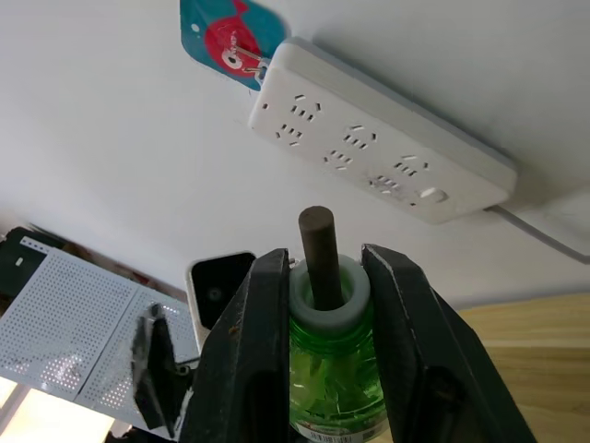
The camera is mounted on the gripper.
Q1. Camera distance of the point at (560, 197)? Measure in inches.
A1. 10.1

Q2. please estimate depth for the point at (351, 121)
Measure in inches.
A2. 9.0

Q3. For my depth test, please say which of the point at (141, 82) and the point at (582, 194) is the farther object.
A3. point at (141, 82)

